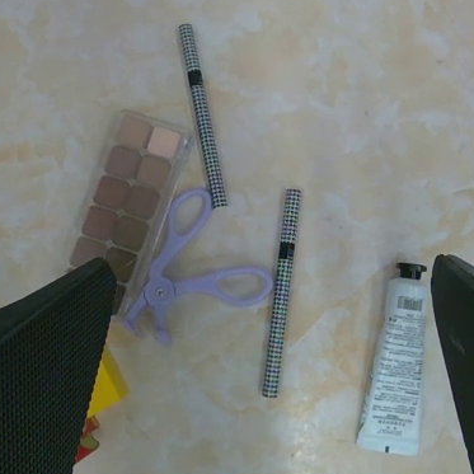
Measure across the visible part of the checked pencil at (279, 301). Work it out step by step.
Physical size ≈ 13.0 cm
Endpoints: (269, 397), (293, 189)
Size in pixels = √((293 - 269)² + (397 - 189)²) = 209 px
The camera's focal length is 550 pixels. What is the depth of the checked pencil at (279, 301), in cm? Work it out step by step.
Depth = focal length · physical size / size in pixels = 550 · 13.0 / 209 = 34.2 cm
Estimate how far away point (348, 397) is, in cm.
33.6
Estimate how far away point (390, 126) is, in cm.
37.0
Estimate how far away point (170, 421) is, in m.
0.332
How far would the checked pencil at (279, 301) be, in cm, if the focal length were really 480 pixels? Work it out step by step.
Depth = focal length · physical size / size in pixels = 480 · 13.0 / 209 = 29.9 cm
